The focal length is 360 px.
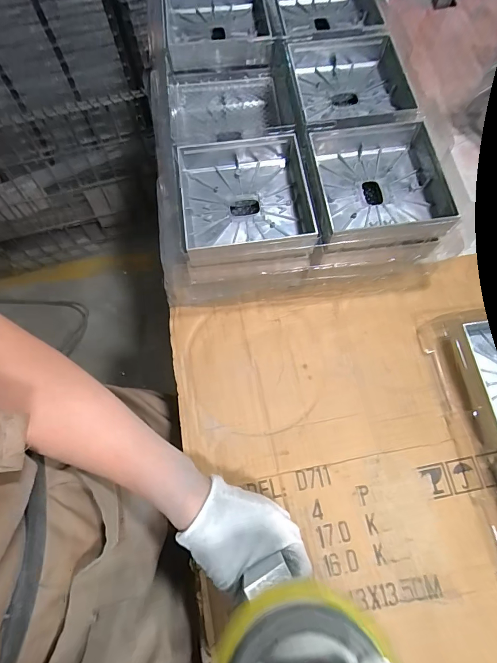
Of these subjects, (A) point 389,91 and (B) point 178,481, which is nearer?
(B) point 178,481

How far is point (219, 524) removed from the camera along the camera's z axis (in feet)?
0.956

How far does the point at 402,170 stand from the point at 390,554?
16.93 inches

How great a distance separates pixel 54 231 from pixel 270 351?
108.3cm

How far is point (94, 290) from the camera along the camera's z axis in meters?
1.247

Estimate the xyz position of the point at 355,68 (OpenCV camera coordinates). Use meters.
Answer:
(0.151, -0.370, 0.509)

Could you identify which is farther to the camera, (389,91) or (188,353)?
(389,91)

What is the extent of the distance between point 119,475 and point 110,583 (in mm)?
111

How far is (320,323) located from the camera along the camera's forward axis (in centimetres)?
45.4

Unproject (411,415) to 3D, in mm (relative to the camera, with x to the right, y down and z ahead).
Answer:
(187, 96, 416)

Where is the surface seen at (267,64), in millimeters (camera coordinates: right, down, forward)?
(27, -371, 505)

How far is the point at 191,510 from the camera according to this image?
0.963 feet

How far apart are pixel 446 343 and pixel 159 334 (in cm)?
98.2

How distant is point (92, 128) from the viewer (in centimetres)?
107.0

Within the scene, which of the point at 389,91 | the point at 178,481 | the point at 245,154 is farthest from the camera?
the point at 389,91

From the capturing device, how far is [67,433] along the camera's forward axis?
28.3 centimetres

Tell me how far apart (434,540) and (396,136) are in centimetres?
45.9

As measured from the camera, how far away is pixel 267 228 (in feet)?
1.341

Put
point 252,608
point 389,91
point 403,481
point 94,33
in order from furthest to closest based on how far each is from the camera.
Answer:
point 94,33
point 389,91
point 403,481
point 252,608

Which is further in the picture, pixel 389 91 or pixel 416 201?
pixel 389 91

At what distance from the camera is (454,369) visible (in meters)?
0.435

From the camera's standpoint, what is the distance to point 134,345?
126.1 cm

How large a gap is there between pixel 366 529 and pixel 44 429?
32.2 centimetres
